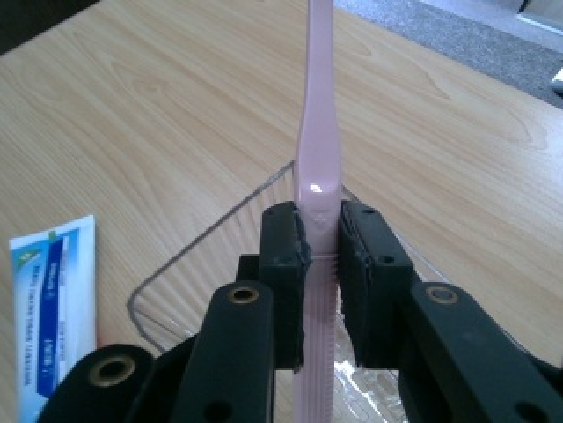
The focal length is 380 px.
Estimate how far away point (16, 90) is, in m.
0.360
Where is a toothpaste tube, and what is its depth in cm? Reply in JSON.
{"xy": [53, 259], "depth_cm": 24.9}
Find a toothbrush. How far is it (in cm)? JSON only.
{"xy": [317, 155], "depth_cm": 9.4}
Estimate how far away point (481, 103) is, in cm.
31.8
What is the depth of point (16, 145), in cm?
32.4
